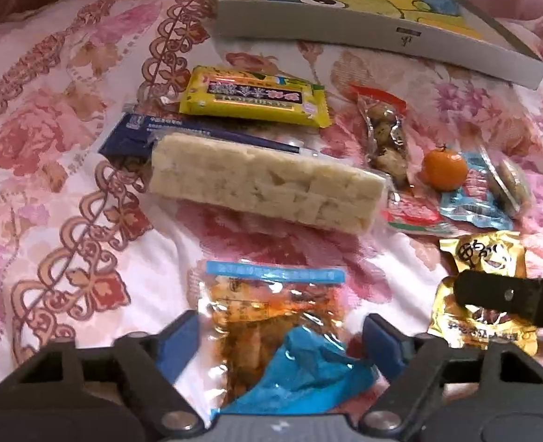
**Which has the larger depth value, the surface at (x=504, y=32) or the surface at (x=302, y=274)? Answer in a sentence.**
Comparing the surface at (x=504, y=32) with the surface at (x=302, y=274), the object at greater depth is the surface at (x=504, y=32).

**What's the depth to the surface at (x=324, y=230)? Answer in a sentence.**
The range from the camera to the surface at (x=324, y=230) is 203 millimeters.

**The surface at (x=181, y=55) and the surface at (x=486, y=38): which is further from the camera? Answer in a sentence.**
Comparing the surface at (x=486, y=38) and the surface at (x=181, y=55), the more distant object is the surface at (x=486, y=38).

**Not the pixel distance, the real one: how far is the surface at (x=504, y=32) from the surface at (x=181, y=55)? Answer in a sentence.**
Taking depth into account, the surface at (x=504, y=32) and the surface at (x=181, y=55) are 405 millimeters apart.

**Let me know the depth of the surface at (x=329, y=245). Answer in a sentence.**
Seen from the camera, the surface at (x=329, y=245) lies at a depth of 196 millimeters.

**What's the z-distance of the surface at (x=31, y=102) from the camera? Answer in a sentence.**
In camera coordinates, the surface at (x=31, y=102) has a depth of 232 millimeters.

